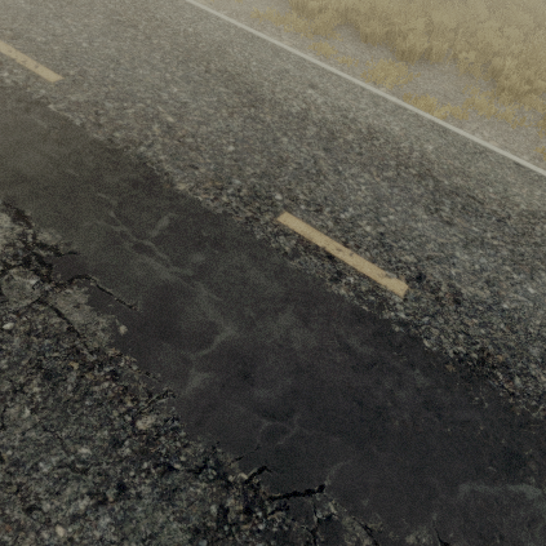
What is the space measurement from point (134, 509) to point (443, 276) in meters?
3.45

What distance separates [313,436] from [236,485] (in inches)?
25.6

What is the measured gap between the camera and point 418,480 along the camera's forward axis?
288 cm

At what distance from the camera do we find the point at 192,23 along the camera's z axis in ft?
23.9

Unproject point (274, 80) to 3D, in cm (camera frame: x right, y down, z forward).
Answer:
(3, -284, 642)

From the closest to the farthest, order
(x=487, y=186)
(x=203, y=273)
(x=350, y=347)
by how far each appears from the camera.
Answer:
1. (x=350, y=347)
2. (x=203, y=273)
3. (x=487, y=186)

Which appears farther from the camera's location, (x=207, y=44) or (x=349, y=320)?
(x=207, y=44)

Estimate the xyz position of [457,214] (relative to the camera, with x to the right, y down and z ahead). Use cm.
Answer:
(219, -67, 493)

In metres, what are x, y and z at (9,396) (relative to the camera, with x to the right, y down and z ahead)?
(-1.89, 0.90, 2.95)

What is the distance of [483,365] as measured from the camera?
141 inches

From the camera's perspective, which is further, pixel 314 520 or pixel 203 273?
pixel 203 273

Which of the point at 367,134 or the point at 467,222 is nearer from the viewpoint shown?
the point at 467,222

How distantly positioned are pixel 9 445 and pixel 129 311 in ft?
4.14

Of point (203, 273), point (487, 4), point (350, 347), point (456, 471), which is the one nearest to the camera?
point (456, 471)

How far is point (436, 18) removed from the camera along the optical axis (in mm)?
8503

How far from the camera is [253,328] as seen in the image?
3.52 metres

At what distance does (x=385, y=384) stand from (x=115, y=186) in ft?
10.9

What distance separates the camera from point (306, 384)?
10.7 feet

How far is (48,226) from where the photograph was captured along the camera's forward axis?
395cm

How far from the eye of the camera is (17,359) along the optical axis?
3.12 m

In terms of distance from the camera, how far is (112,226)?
13.3ft

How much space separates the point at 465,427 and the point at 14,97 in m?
5.97

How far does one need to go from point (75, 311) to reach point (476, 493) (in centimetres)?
342
